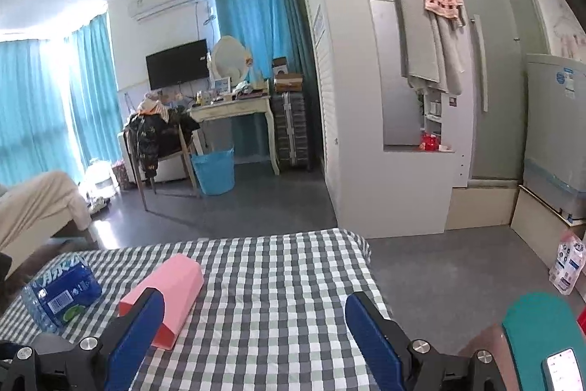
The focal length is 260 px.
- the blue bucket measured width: 1 foot
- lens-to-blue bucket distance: 6 feet
